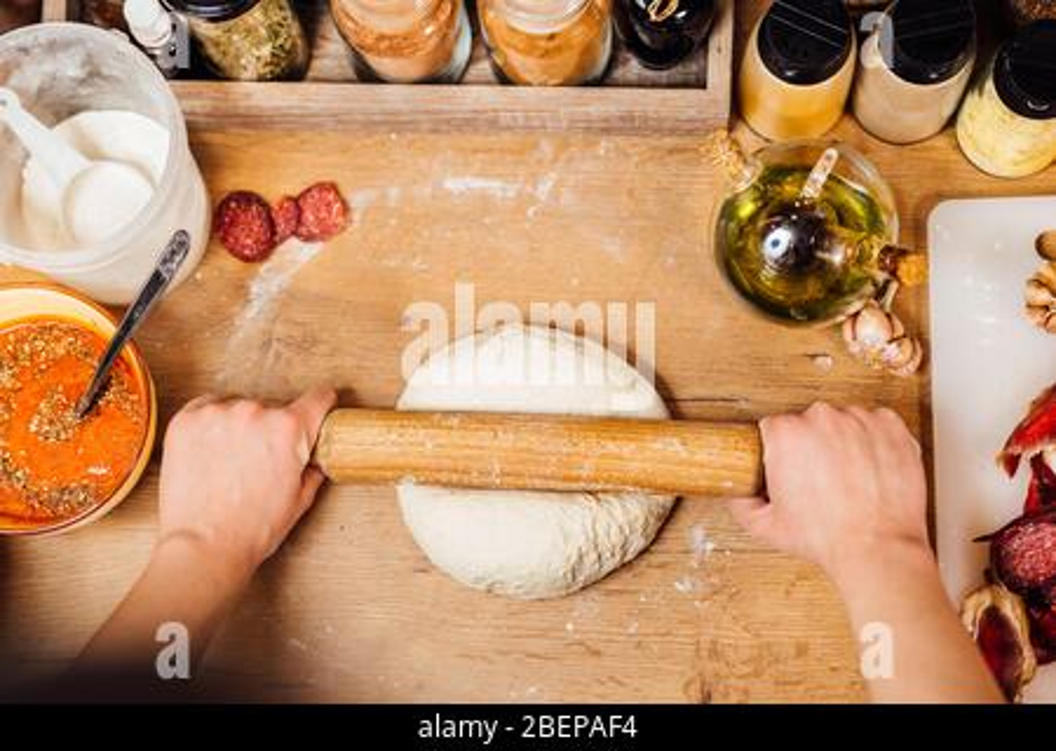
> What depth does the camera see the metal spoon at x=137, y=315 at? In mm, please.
about 1004 mm
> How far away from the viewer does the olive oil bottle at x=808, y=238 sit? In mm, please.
about 1021 mm
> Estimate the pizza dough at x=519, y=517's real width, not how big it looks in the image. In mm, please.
about 150 mm
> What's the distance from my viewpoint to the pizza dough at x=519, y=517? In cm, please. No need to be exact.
about 102 cm
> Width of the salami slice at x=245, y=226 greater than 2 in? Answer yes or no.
no
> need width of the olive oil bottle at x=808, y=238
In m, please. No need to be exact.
about 0.10 m
